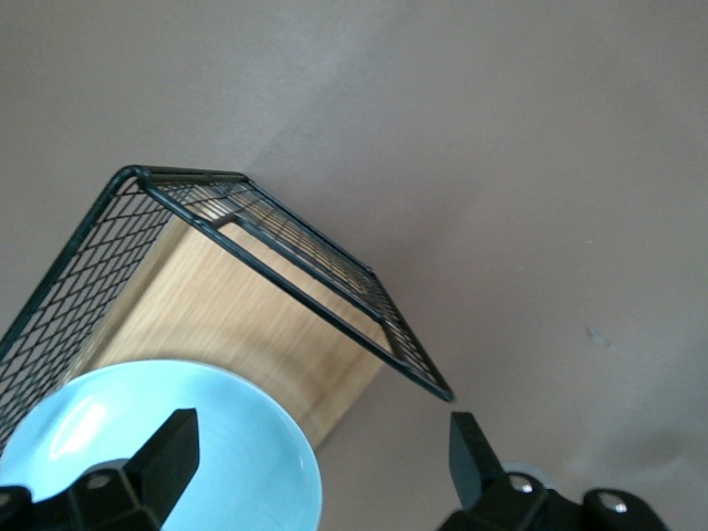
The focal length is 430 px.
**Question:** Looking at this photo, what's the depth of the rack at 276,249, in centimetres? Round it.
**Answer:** The rack at 276,249 sits about 21 centimetres away.

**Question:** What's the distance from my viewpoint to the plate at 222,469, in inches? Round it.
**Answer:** About 10 inches from the camera.

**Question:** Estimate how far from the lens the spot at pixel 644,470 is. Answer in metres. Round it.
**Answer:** I'd say 0.51 metres.

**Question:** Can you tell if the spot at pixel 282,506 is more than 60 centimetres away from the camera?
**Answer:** No

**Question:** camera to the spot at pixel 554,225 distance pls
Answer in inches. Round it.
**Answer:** I'd estimate 17 inches.

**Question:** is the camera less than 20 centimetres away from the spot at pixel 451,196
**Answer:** No

